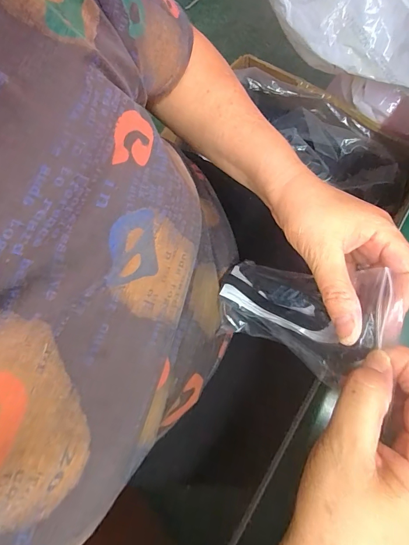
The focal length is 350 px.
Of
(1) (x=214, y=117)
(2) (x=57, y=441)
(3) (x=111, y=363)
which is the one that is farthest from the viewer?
(1) (x=214, y=117)

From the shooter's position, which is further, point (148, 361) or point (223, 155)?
point (223, 155)

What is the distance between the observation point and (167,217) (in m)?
0.232

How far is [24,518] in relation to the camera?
0.657 feet

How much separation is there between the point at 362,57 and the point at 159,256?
68.4cm

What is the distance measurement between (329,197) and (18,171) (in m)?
0.204

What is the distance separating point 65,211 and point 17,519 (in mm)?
131

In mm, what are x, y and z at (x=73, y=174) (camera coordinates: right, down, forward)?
(-63, -51, 169)

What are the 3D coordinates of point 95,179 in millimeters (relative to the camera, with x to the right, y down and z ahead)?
(-58, -54, 187)

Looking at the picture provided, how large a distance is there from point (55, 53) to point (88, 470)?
21.2 centimetres

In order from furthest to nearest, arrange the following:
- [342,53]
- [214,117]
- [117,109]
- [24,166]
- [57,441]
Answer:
1. [342,53]
2. [214,117]
3. [57,441]
4. [117,109]
5. [24,166]

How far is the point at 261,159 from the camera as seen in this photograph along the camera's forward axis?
0.276 metres

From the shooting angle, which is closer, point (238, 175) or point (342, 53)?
point (238, 175)

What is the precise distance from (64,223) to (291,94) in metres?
0.749

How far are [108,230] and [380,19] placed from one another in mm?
738

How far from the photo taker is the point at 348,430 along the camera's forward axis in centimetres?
21.7

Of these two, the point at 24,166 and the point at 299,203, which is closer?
the point at 24,166

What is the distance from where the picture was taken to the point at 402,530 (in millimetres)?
201

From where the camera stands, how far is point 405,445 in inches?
8.44

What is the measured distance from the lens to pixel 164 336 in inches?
10.22

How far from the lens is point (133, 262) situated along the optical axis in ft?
0.745

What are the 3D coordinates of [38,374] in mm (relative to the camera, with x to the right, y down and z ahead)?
(-78, 41, 198)

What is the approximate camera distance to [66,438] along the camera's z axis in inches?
8.18
